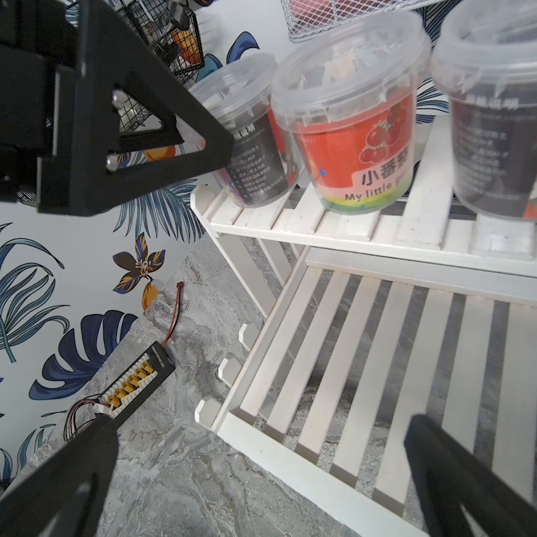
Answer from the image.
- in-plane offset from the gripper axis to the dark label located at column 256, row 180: 0.7cm to the left, 4.7cm up
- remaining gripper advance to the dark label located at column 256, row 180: 12.8cm
